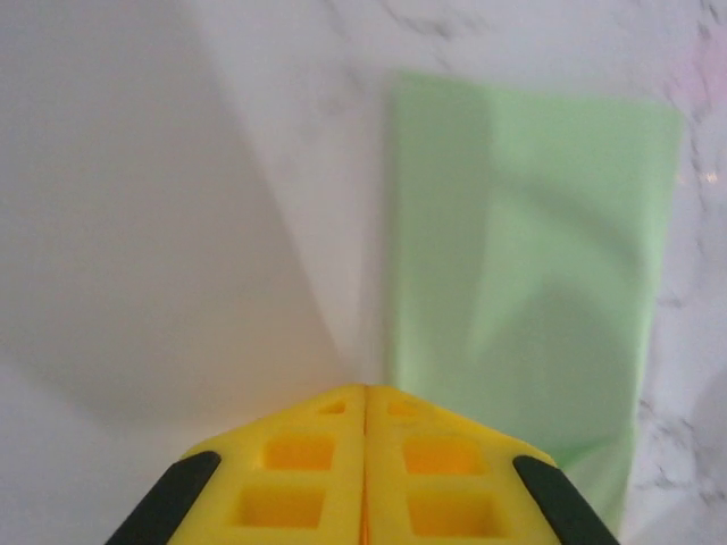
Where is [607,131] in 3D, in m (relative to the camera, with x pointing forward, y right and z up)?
(0.121, 0.067, 0.038)

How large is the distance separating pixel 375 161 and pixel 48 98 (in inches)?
2.11

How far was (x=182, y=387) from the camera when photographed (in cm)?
7.7

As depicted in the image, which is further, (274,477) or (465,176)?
(465,176)

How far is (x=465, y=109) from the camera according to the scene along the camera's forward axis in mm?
96

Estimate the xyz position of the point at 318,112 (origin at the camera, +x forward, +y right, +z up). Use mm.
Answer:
(80, -8, 29)

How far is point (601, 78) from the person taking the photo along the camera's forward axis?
0.116 meters

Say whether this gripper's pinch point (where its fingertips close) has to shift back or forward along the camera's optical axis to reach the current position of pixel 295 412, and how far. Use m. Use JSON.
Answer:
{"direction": "back", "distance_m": 0.019}

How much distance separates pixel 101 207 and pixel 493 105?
3.21 inches

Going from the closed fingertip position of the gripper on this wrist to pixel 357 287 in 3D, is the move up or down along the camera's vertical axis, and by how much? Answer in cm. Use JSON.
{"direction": "up", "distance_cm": 2.6}

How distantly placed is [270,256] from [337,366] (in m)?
0.027

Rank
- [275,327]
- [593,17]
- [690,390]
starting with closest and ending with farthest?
[275,327] < [593,17] < [690,390]

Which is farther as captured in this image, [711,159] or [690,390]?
[690,390]

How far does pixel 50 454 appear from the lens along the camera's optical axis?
0.225 feet

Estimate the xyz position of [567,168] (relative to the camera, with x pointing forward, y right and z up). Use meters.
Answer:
(0.115, 0.054, 0.027)

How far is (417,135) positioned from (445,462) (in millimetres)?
62

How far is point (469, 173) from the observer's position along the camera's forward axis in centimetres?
10.0

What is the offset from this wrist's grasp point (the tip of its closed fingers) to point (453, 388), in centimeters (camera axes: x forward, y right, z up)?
(1.3, 2.1, 0.1)

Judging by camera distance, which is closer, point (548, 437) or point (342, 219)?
point (342, 219)

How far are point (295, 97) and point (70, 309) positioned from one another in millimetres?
50

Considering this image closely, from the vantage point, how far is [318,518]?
0.054m

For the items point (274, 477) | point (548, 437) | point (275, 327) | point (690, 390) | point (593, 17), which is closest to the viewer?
point (274, 477)

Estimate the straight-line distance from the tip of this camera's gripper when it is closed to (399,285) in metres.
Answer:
0.027

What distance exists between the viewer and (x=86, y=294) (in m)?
0.067

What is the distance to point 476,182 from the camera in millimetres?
101

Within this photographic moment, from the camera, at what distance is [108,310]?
69mm

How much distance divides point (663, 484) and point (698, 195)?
113 mm
